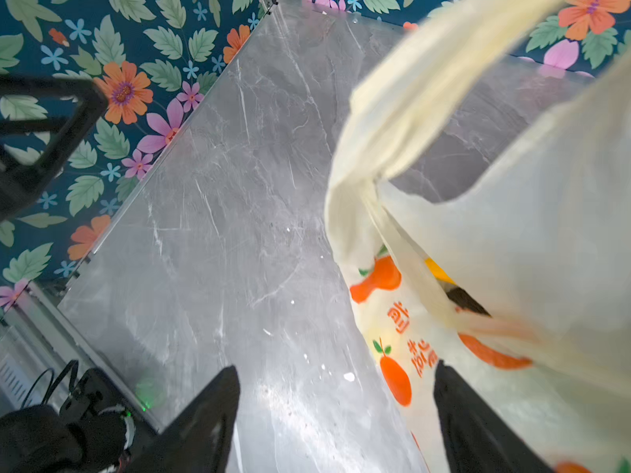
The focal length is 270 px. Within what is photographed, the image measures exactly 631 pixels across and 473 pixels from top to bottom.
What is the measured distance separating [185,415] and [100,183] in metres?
0.620

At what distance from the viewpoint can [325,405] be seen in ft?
1.136

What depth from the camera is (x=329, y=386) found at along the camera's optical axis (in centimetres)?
35.1

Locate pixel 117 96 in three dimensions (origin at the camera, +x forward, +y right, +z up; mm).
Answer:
(501, -356, 239)

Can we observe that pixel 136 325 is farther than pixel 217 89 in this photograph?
No

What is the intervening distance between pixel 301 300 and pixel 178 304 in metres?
0.203

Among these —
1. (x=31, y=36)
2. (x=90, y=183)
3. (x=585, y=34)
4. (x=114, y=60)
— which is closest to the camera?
(x=585, y=34)

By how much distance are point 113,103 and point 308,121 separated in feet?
1.168

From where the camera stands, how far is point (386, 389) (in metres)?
0.333

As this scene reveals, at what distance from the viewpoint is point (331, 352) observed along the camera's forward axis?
1.185 feet

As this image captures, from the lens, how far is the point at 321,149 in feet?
1.479

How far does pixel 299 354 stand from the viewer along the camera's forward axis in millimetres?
371

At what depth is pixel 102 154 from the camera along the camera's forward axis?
523 mm

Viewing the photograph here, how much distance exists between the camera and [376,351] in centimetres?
28.3

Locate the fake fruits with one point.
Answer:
(437, 270)

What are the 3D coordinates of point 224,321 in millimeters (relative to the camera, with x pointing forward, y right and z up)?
(412, -133, -119)

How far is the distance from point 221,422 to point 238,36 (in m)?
0.752

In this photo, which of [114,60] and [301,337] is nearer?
[301,337]
